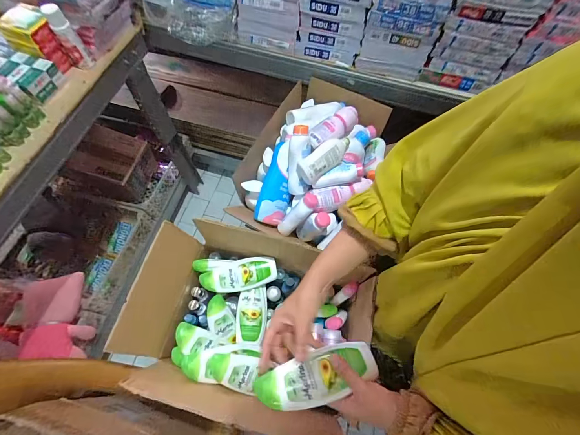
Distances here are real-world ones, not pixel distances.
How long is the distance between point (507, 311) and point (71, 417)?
0.723 m

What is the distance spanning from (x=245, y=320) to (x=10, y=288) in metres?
1.036

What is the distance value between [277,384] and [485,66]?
0.821 meters

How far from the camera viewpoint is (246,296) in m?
0.655

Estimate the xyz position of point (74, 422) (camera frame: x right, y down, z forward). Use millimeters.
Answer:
(-391, 372, 517)

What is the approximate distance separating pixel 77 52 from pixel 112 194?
716 millimetres

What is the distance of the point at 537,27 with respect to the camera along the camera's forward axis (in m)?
0.595

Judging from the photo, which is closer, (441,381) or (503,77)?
(441,381)

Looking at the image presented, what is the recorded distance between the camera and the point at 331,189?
662 millimetres

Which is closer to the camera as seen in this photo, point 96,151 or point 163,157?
point 96,151

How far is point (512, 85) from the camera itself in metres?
0.252

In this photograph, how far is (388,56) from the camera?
0.715m

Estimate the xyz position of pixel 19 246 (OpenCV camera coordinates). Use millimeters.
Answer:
(-1088, 117, 1144)

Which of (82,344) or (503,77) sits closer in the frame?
(503,77)

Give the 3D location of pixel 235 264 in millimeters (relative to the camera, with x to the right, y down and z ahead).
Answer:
(-126, 108, 662)

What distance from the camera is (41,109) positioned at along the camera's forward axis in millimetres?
647

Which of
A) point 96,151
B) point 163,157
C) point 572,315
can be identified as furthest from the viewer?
point 163,157

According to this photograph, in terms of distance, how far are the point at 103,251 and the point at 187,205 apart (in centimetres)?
40.5

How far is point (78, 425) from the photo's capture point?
0.509m

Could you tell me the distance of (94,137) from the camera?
106.4 centimetres

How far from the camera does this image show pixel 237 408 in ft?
1.588

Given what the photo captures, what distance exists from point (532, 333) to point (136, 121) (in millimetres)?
1510

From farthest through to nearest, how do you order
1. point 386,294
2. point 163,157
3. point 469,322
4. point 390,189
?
point 163,157, point 386,294, point 390,189, point 469,322
